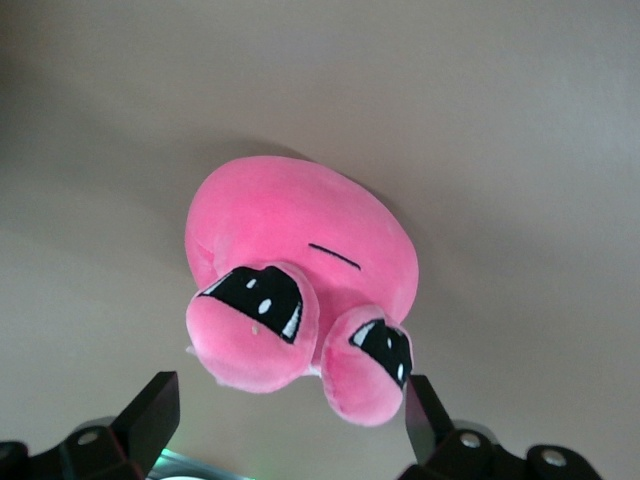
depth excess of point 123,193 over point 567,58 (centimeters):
6.4
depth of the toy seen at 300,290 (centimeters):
18.8
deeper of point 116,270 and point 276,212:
point 116,270
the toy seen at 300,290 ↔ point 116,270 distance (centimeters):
28.4
